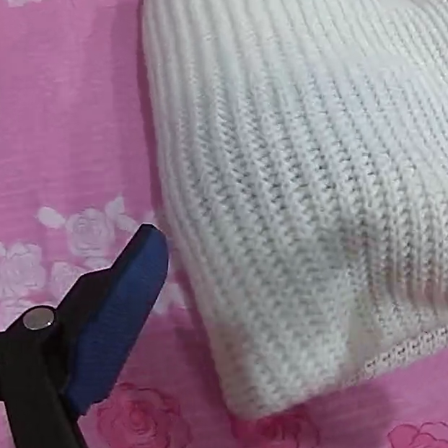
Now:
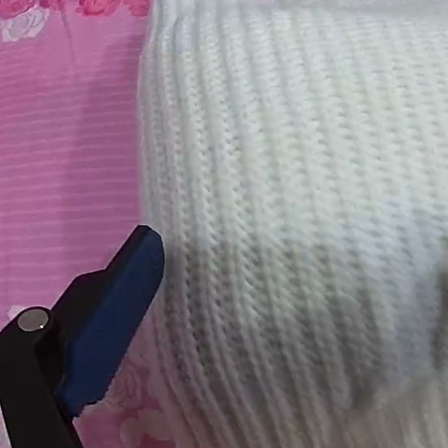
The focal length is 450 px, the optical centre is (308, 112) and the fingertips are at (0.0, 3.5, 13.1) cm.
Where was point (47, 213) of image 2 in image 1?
[58, 149]
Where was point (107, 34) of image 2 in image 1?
[106, 3]
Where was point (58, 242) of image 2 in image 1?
[66, 176]
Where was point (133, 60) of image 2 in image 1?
[134, 22]
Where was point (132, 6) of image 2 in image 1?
out of view
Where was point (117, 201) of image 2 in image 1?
[122, 142]
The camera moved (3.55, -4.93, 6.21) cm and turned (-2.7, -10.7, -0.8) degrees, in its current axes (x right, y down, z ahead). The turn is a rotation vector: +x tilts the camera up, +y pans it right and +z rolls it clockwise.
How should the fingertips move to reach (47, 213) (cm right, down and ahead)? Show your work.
Match in image 1: (58, 149)
Lens distortion: too large to triangulate
Depth ~ 18.9 cm
Right of the camera ~ -12.8 cm
Down from the camera ~ 4.9 cm
Offset = (right, down, depth) - fingertips = (-12.8, 4.9, 18.9) - (0.0, 3.5, 13.1) = (-12.8, 1.4, 5.8) cm
Between the fingers? no
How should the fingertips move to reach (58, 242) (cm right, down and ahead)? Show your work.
Match in image 1: (66, 176)
Lens distortion: too large to triangulate
Depth ~ 18.1 cm
Right of the camera ~ -11.7 cm
Down from the camera ~ 6.1 cm
Offset = (right, down, depth) - fingertips = (-11.7, 6.1, 18.1) - (0.0, 3.5, 13.1) = (-11.7, 2.6, 5.0) cm
Between the fingers? no
